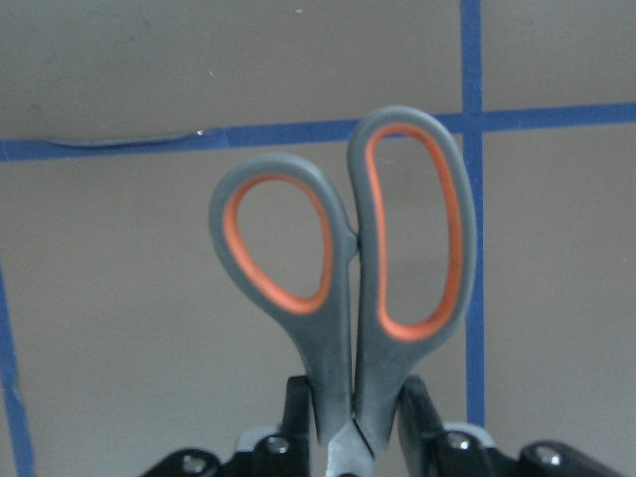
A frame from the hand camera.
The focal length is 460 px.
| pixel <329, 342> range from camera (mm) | 141 |
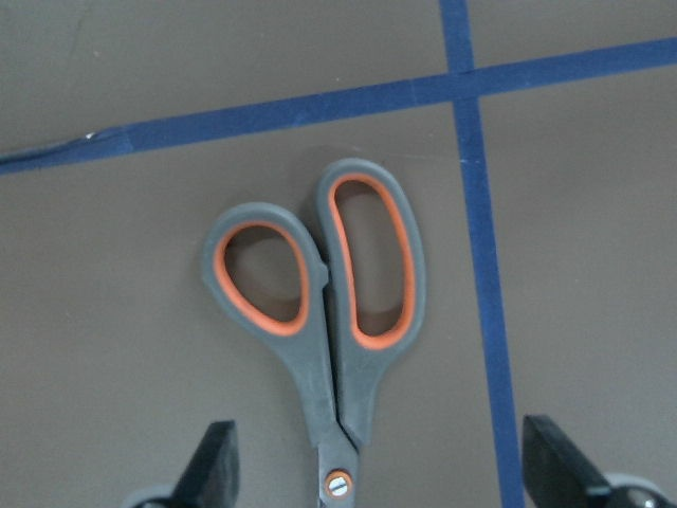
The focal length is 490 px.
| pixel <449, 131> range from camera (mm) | 182 |
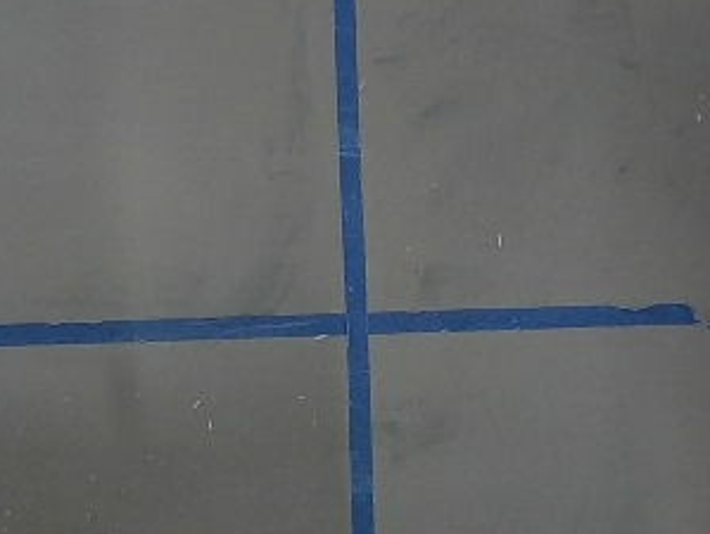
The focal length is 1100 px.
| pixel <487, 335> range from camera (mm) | 507 |
